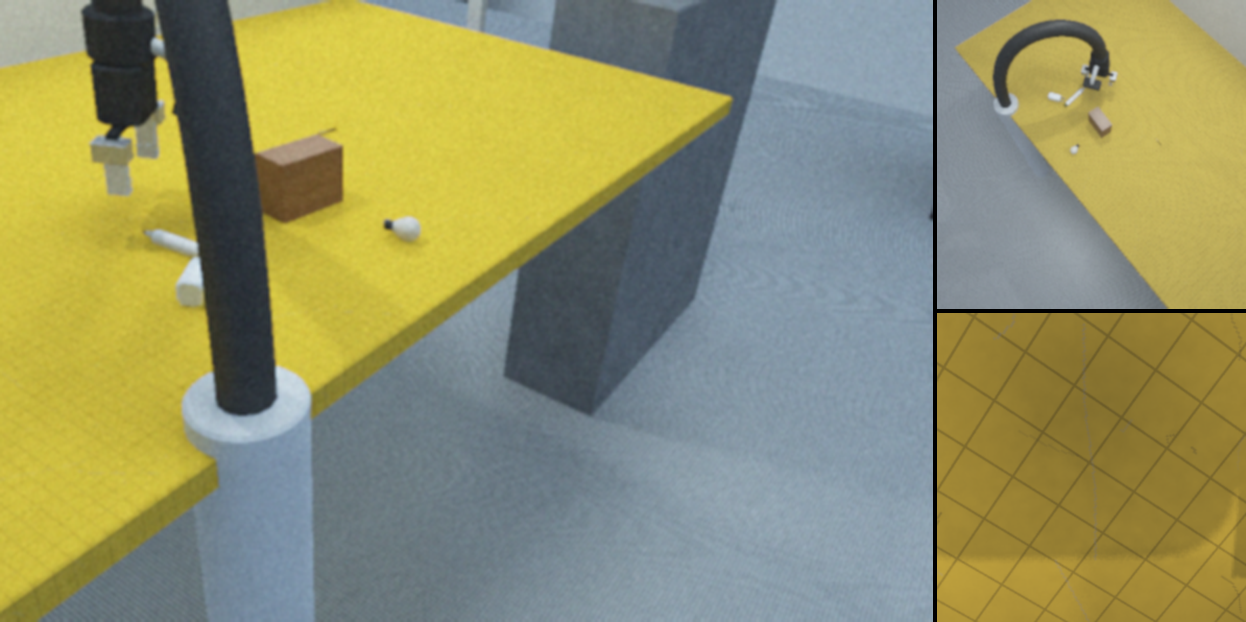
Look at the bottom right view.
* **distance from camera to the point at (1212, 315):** 11 cm
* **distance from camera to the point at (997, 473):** 12 cm
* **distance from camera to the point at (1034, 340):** 11 cm
